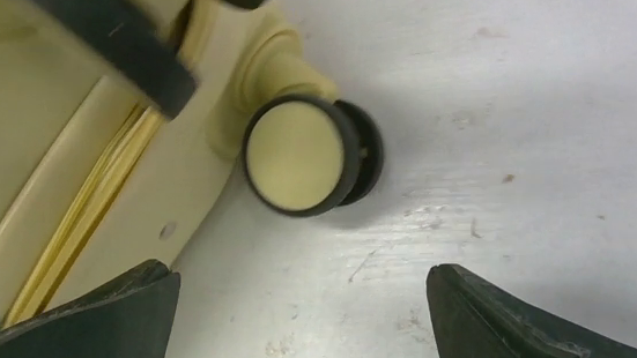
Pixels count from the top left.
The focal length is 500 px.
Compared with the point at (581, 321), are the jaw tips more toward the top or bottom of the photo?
top
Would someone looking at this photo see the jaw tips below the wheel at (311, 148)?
yes
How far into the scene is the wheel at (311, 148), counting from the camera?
~216 mm
